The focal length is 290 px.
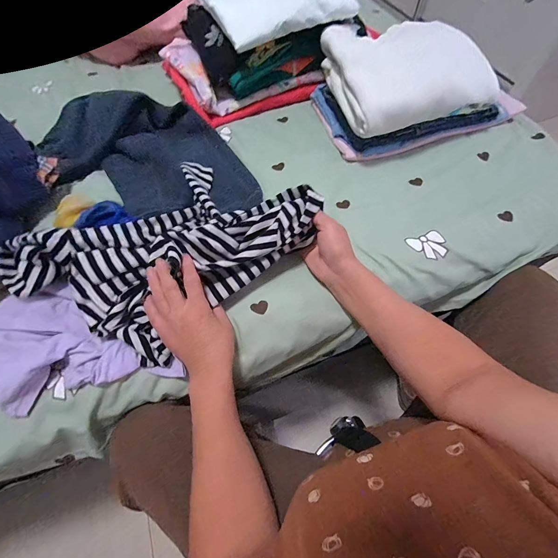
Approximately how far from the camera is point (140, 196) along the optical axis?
54.0 cm

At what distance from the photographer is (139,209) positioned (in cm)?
51.5

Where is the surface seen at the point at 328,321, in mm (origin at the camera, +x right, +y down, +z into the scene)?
(76, 66, 454)

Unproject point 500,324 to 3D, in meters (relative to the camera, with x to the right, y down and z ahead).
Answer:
(0.372, 0.076, 0.495)

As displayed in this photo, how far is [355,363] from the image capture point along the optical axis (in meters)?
0.90

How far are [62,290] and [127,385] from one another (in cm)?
19.0

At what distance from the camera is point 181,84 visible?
0.67m

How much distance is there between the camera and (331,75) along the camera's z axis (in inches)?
22.72

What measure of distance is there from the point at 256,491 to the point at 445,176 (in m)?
0.60

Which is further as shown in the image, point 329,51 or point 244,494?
point 329,51

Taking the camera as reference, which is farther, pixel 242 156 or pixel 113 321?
pixel 242 156

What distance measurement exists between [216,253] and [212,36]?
19.06 inches

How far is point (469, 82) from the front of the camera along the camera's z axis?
52.2cm

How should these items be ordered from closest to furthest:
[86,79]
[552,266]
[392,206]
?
[392,206], [86,79], [552,266]

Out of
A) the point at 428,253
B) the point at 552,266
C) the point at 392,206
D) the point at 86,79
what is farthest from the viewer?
the point at 552,266

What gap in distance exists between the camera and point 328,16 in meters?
0.56

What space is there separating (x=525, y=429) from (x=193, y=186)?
54.2cm

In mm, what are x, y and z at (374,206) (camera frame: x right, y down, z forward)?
(173, -131, 530)

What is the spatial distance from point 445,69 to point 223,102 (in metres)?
0.44

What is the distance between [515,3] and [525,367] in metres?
1.52

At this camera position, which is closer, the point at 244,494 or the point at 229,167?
the point at 244,494

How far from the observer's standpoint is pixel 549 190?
20.62 inches

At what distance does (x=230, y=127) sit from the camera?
0.64 meters
